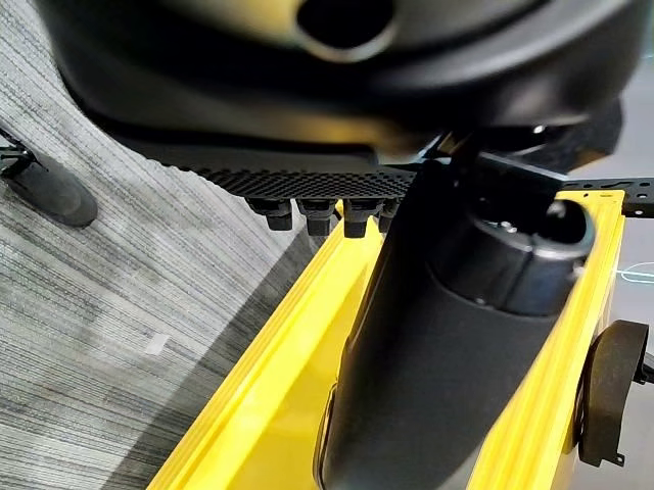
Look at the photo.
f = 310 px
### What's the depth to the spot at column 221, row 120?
0.054 meters

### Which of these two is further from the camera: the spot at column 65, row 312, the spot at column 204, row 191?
The spot at column 204, row 191

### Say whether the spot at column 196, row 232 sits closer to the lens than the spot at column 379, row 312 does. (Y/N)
N

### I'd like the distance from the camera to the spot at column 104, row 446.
0.546 meters

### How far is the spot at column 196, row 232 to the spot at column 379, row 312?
0.601 meters

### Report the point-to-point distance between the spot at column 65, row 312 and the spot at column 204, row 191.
0.295 meters

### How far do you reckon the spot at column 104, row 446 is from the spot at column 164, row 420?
0.099 meters

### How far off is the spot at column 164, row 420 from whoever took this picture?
0.612 meters

